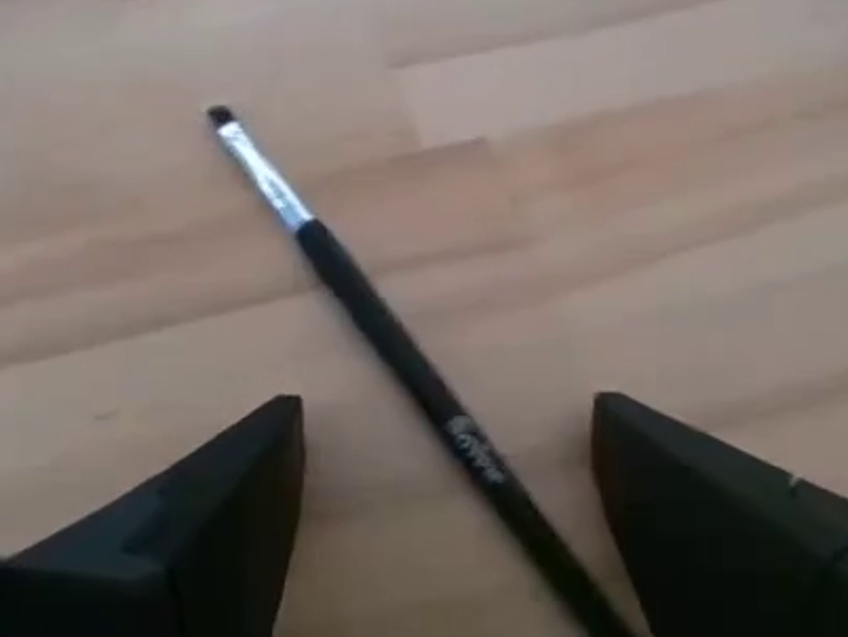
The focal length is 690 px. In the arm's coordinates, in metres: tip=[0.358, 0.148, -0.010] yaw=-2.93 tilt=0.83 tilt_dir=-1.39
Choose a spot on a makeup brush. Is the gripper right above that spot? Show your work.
Makeup brush: at (387, 351)
Going straight down, the gripper lands at: (454, 431)
Error right in the picture ≈ -0.010 m
Error up in the picture ≈ 0.013 m
Picture right, in the arm's axes = (cos(yaw), sin(yaw)) = (cos(-2.93), sin(-2.93)) = (-0.978, -0.210)
Picture up, in the arm's axes = (-sin(yaw), cos(yaw)) = (0.210, -0.978)
Move = error right × picture right + error up × picture up = -0.010 × (-0.978, -0.210) + 0.013 × (0.210, -0.978) = (0.013, -0.011) m
New position = tip + move = (0.358, 0.148) + (0.013, -0.011) = (0.371, 0.137) m
Distance to move = √(0.013² + (-0.011)²) = 0.017 m
Lined up (within 0.02 m)? 0.017 < 0.02, so yes
